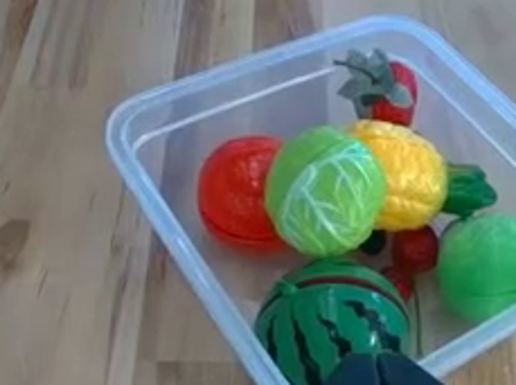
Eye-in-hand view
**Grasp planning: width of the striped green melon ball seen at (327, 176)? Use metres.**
The striped green melon ball seen at (327, 176): about 0.047 m.

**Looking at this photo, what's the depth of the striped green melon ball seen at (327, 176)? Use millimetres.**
284 mm from the camera.

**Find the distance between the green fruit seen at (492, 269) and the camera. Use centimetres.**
It's 32.2 cm away.

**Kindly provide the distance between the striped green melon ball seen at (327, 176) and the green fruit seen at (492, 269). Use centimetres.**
The distance is about 9.1 cm.

